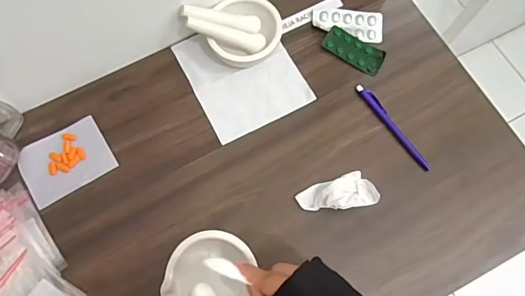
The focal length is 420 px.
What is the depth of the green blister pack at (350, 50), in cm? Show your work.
Edge pixels: (324, 36), (381, 66)
Physical size parallel to the image plane ≈ 8.8 cm
Size in the image = sqrt((381 - 324)^2 + (66 - 36)^2) = 64 px
Distance from the camera = focal length * physical size / size in the image = 420 * 8.8 / 64 = 57.8 cm
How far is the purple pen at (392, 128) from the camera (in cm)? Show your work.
Edge pixels: (357, 85), (429, 170)
Physical size parallel to the image plane ≈ 14.4 cm
Size in the image = sqrt((429 - 357)^2 + (170 - 85)^2) = 111 px
Distance from the camera = focal length * physical size / size in the image = 420 * 14.4 / 111 = 54.5 cm
